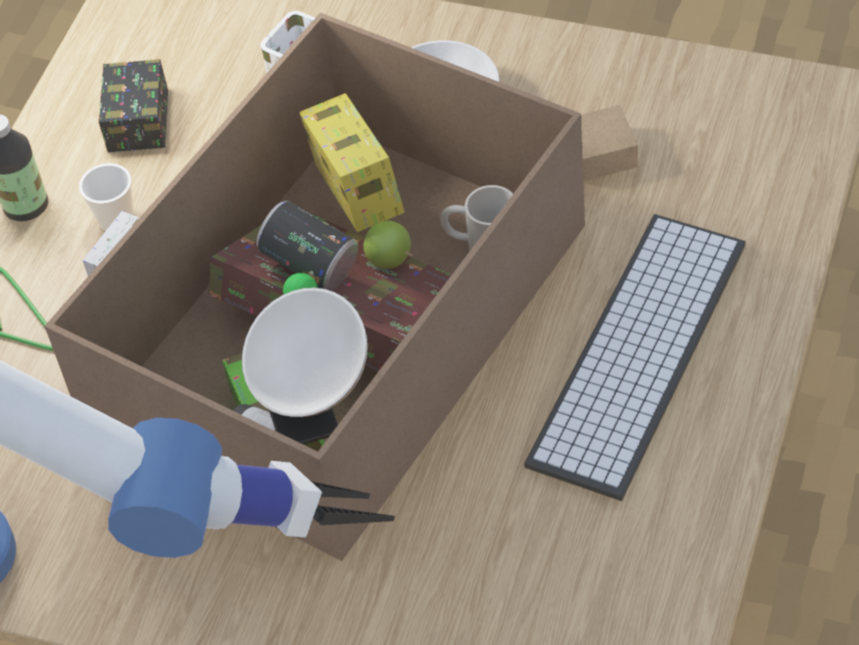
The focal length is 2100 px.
[request] Could you figure out which of the spot at pixel column 643, row 545 and the cup at column 107, row 193 is farther away?
A: the cup at column 107, row 193 B: the spot at pixel column 643, row 545
[reply] A
[request] Could you estimate how far the can at column 307, row 245 is from the camera?
A: 15 feet B: 9 feet C: 25 feet D: 43 feet
[reply] B
[request] the depth at the box at column 352, row 162?
A: 31 feet B: 16 feet C: 57 feet D: 9 feet
[reply] D
[request] what is distance of the spot at pixel column 114, row 212 to the camera
A: 18 feet B: 9 feet C: 36 feet
[reply] B
[request] Which of these is closer to the viewer: the spot at pixel column 764, row 574 or the spot at pixel column 774, row 258?
A: the spot at pixel column 774, row 258 B: the spot at pixel column 764, row 574
[reply] A
[request] Is the spot at pixel column 101, row 260 less than 5 feet away from where the picture was taken?
A: No B: Yes
[reply] A
[request] Kindly provide the distance between the spot at pixel column 643, row 545 and the box at column 352, row 162.
A: 3 feet B: 2 feet C: 5 feet D: 7 feet
[reply] B
